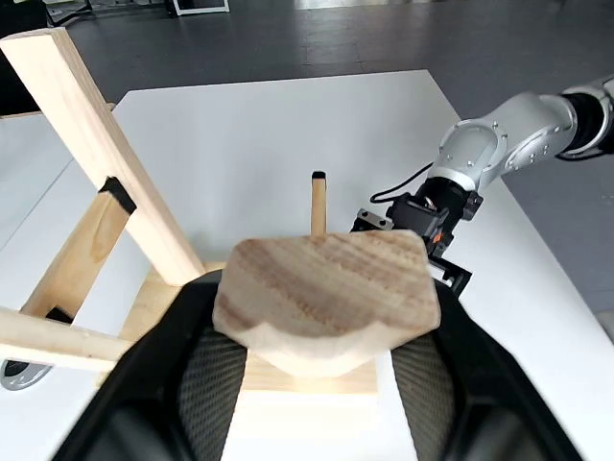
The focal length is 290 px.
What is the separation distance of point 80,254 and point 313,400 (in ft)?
0.67

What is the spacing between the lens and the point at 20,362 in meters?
0.28

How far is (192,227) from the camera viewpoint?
1.262 feet

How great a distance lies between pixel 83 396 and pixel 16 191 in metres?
0.40

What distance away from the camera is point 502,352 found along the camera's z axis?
0.186 feet

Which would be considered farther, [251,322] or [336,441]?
[336,441]

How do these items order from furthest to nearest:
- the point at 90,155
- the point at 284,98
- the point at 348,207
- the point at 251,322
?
1. the point at 284,98
2. the point at 348,207
3. the point at 90,155
4. the point at 251,322

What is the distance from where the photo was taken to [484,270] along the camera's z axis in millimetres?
324

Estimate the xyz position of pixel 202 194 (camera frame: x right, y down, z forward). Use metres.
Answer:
(-0.162, -0.085, 0.425)

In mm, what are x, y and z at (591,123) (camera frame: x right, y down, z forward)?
(286, -133, 296)

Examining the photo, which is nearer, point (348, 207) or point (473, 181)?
point (473, 181)

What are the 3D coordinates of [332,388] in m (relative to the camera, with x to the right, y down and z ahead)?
(0.016, 0.116, 0.248)

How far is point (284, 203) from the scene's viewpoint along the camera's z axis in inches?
15.92

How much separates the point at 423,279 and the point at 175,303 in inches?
2.20

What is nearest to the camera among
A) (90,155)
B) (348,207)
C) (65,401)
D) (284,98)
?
(90,155)

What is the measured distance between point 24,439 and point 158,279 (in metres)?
0.17

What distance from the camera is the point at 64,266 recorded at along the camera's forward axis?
0.18 metres

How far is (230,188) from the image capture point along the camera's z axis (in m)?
0.43

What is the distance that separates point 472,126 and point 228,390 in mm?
316

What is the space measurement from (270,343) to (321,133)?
1.652 feet

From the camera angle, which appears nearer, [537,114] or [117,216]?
[117,216]

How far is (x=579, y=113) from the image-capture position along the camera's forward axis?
29.0 centimetres

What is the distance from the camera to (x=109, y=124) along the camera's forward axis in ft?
0.64
